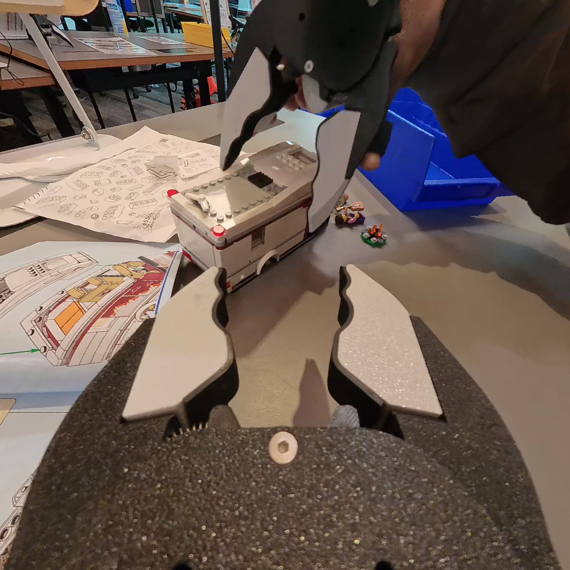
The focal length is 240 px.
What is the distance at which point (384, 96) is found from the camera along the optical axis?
5.72 inches

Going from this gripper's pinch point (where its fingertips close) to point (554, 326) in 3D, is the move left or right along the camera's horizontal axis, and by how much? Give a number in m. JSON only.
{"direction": "right", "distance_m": 0.278}

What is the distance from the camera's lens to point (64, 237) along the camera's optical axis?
0.25 m

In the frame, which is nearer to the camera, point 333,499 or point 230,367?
point 333,499

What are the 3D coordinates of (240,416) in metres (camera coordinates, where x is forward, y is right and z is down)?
(0.161, -0.030, 0.088)

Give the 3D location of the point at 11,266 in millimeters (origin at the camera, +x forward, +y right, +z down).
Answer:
(172, -197, -14)

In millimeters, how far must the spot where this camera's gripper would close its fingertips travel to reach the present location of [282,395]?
94

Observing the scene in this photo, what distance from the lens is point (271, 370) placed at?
183 mm

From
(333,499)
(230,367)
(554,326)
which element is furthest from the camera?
(554,326)

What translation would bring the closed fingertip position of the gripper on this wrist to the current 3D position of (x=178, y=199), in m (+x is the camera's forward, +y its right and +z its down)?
(0.038, -0.080, -0.055)

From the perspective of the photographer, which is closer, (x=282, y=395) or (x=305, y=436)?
(x=305, y=436)

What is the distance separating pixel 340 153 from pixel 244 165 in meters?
0.09

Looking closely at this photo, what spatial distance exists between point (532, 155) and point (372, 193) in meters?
0.20

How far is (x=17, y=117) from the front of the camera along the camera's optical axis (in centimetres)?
109.3

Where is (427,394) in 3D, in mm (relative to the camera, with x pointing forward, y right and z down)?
(64, 38, 29)

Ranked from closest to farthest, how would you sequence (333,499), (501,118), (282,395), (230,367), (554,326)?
(333,499) < (230,367) < (282,395) < (501,118) < (554,326)

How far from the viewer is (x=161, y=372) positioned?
69mm

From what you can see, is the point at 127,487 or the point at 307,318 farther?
the point at 307,318

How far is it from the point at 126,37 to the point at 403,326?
8.334 ft

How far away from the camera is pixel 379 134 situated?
0.561 feet

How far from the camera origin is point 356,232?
0.31 m

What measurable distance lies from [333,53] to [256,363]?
21.0 centimetres

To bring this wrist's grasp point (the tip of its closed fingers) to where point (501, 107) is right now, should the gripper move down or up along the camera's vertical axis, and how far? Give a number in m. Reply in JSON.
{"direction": "up", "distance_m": 0.130}

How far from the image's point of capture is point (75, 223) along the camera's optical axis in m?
0.25

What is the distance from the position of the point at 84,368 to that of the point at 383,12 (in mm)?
254

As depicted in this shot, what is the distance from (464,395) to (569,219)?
31.2 cm

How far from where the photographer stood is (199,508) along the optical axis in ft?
0.14
